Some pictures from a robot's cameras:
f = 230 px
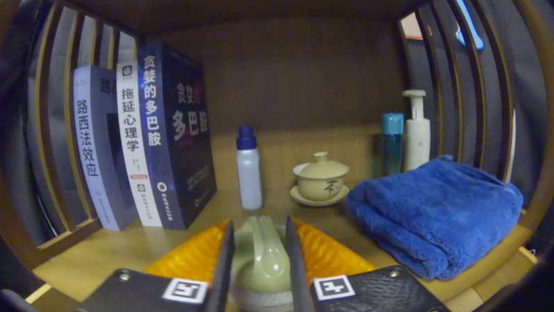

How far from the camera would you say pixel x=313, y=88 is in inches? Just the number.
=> 15.6
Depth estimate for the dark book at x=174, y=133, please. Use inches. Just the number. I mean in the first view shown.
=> 10.3
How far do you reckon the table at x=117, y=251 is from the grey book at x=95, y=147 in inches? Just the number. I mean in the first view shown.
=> 5.9
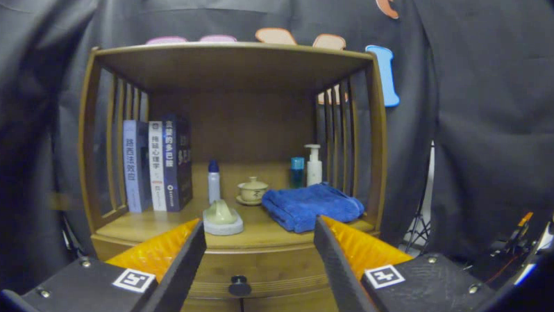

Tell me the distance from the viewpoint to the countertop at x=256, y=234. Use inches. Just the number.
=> 16.3
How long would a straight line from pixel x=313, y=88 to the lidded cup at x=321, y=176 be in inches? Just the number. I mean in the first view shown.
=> 7.6
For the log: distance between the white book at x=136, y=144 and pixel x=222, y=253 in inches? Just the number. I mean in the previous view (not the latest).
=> 8.5
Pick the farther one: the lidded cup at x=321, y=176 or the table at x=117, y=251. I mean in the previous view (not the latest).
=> lidded cup
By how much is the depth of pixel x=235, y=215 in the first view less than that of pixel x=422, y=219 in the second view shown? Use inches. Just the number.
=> 30.3
